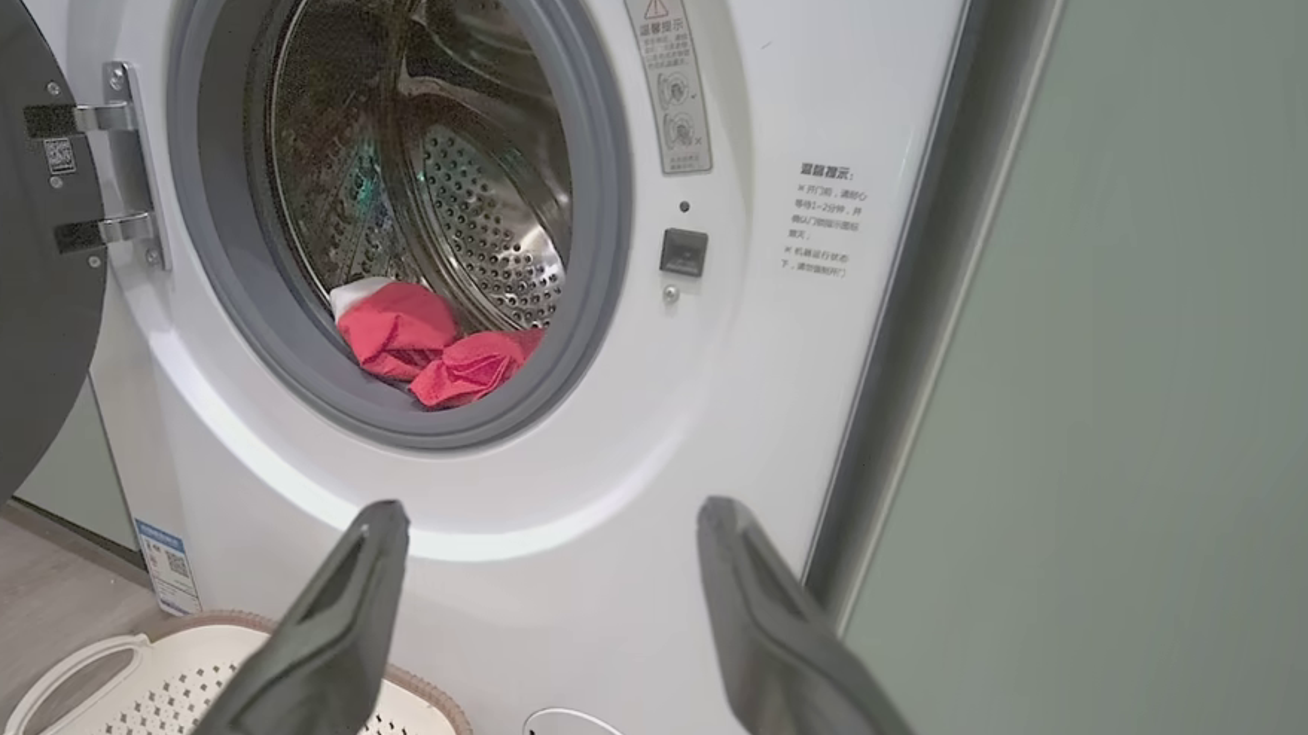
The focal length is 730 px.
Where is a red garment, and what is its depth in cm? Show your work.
Pixel: (484, 357)
Edges: (421, 402), (524, 331)
Size in the image = sqrt((524 - 421)**2 + (402 - 331)**2) = 125 px
True size ~ 9.7 cm
Depth = focal length * true size / size in the image = 730 * 9.7 / 125 = 56.6 cm
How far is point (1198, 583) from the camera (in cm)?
34.8
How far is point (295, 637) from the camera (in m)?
0.08
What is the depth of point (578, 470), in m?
0.48
